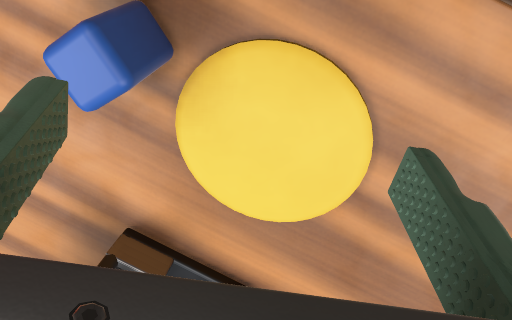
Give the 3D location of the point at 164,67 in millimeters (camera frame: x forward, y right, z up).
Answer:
(248, -50, 50)

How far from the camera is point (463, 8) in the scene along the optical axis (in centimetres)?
20.0

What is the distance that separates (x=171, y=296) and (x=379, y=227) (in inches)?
8.67

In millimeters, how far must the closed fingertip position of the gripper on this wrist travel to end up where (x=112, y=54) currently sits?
79

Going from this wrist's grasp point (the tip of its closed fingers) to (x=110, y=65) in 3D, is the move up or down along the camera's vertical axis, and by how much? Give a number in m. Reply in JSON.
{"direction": "up", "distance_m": 0.033}

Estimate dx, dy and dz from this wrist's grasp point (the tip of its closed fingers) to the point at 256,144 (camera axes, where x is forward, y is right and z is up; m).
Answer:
(0.098, 0.005, 0.002)

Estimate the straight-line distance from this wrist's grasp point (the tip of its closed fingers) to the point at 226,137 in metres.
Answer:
0.102

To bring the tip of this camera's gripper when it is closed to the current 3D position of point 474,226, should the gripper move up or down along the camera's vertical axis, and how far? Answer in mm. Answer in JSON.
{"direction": "down", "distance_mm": 24}

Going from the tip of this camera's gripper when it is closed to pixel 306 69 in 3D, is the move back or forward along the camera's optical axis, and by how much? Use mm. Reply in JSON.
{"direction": "forward", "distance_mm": 71}

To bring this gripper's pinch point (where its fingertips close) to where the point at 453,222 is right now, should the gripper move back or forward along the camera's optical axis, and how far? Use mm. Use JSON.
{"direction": "back", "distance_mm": 30}

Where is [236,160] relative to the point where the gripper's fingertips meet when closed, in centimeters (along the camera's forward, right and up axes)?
(10.7, -0.6, -0.7)

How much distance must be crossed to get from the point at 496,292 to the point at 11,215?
0.374ft

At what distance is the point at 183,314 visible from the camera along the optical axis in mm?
60

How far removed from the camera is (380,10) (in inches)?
8.21

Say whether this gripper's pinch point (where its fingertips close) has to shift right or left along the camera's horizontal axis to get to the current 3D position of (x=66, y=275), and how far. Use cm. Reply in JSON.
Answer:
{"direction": "left", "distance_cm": 2.1}

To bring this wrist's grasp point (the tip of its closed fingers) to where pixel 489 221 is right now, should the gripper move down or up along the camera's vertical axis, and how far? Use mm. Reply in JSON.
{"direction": "down", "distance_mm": 23}

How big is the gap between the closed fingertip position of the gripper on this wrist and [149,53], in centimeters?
8.9

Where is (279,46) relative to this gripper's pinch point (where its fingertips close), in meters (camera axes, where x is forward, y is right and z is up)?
(0.071, 0.016, 0.049)

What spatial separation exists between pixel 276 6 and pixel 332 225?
0.129m

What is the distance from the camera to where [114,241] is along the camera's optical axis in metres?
0.324
